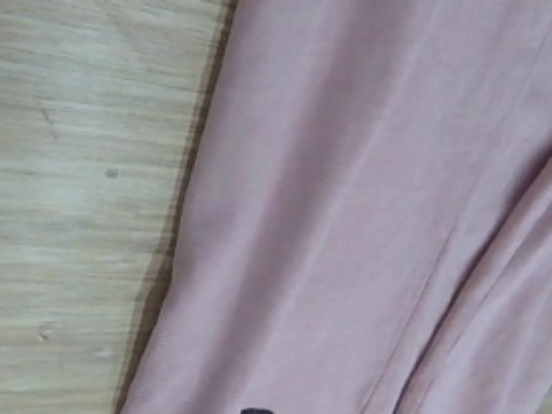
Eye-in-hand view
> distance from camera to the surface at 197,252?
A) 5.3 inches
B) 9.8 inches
B) 9.8 inches
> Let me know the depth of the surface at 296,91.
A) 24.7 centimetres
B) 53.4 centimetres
A) 24.7 centimetres
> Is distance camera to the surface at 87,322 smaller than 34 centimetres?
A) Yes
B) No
A) Yes
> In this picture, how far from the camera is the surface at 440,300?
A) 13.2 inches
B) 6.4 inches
A) 13.2 inches
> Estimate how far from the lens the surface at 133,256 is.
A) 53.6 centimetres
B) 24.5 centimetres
B) 24.5 centimetres
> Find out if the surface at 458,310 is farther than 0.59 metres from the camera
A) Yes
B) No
B) No
